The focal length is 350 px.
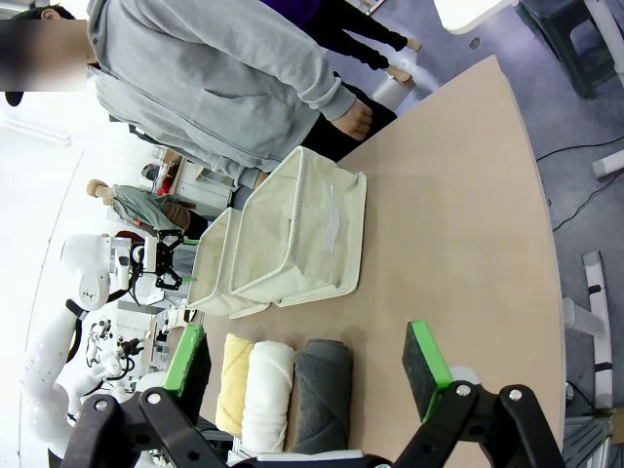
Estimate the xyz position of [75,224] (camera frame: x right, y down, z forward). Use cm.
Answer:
(-376.0, -26.2, 472.3)

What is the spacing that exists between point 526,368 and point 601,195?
0.951 meters

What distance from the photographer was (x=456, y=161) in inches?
17.43

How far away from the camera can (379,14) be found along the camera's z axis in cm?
245.1

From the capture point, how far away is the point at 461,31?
510mm

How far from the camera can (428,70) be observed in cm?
177.3

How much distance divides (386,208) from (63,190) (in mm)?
5953

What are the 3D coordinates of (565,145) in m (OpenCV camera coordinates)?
(0.898, -0.340, 1.002)

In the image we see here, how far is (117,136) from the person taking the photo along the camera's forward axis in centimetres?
542.7

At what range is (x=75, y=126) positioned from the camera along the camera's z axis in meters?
4.873

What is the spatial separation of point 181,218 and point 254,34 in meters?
2.591

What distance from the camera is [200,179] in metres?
4.302

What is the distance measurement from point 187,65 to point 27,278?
199.35 inches

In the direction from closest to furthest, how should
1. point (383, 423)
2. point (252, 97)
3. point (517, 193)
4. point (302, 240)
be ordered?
point (517, 193), point (383, 423), point (302, 240), point (252, 97)

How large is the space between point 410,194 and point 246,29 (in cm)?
36.7

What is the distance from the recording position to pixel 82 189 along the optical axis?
5010 mm

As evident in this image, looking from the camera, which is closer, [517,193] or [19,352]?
[517,193]

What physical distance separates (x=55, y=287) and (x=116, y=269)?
4698mm

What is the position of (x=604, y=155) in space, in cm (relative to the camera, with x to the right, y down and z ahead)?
(97.4, -28.6, 86.4)

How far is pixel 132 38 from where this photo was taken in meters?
0.498

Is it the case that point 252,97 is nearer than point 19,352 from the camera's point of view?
Yes

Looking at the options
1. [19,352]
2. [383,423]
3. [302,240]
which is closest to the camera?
[383,423]

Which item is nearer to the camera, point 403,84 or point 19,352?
point 403,84
